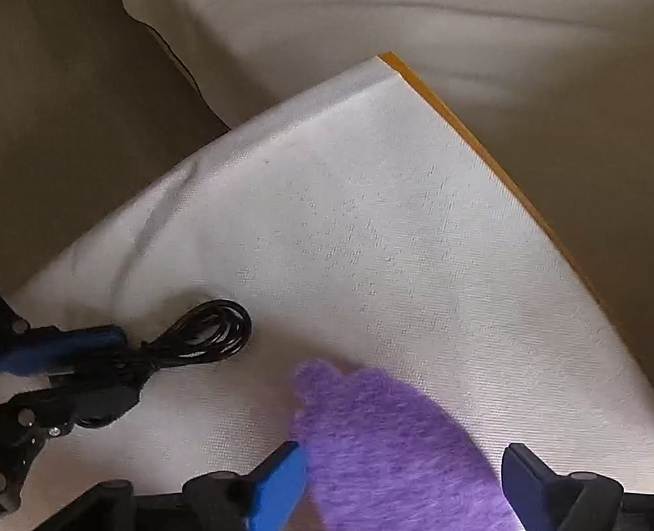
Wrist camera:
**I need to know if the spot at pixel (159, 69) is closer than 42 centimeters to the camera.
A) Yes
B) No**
B)

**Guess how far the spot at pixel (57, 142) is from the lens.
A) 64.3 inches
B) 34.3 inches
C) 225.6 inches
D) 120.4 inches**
B)

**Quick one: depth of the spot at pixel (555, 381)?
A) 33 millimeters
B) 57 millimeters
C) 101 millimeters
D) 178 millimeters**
D)

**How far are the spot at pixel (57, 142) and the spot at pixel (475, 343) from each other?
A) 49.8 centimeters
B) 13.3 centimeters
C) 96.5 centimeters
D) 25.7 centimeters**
C)

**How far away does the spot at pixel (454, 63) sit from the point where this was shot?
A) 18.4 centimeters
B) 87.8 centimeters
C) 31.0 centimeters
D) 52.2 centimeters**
C)

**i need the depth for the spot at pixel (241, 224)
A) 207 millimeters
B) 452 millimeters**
A)

